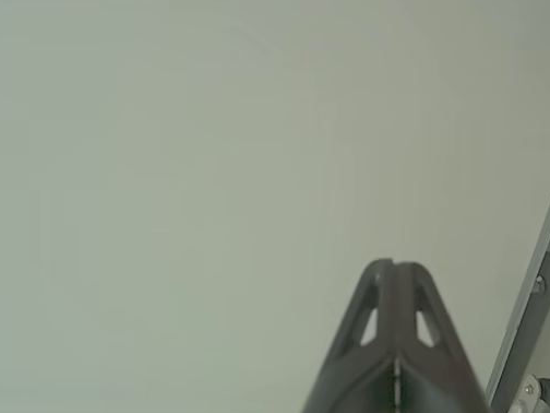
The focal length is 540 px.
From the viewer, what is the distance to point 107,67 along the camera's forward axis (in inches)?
27.19

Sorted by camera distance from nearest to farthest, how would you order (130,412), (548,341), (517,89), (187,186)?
(517,89) → (187,186) → (548,341) → (130,412)

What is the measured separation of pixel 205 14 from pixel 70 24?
153 millimetres

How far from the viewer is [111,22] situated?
0.666m

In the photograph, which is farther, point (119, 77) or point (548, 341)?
point (548, 341)

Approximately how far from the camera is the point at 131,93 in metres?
0.703

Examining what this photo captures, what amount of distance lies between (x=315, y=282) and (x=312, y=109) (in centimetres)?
27.5

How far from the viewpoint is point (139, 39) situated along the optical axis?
26.54 inches

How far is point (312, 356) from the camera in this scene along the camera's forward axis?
0.899 metres

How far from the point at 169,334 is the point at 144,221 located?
0.680 feet

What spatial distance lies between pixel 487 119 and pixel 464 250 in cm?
21.3

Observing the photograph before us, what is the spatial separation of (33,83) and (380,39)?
0.418 meters

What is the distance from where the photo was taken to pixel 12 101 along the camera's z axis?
28.05 inches

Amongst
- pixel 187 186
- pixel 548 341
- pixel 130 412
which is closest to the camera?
pixel 187 186

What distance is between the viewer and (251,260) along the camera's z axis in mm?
814

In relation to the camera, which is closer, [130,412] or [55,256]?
[55,256]

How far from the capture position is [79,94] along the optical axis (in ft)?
2.320

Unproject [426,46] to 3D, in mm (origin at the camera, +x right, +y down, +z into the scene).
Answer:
(187, -200, 653)

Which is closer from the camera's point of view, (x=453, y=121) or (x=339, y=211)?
(x=453, y=121)

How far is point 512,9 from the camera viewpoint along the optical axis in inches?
24.51

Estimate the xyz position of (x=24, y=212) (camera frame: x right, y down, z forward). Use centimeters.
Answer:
(-32.7, 1.0, 78.2)

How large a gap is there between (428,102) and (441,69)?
45mm

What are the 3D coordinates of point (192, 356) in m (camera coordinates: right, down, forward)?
(-0.131, 0.247, 0.905)
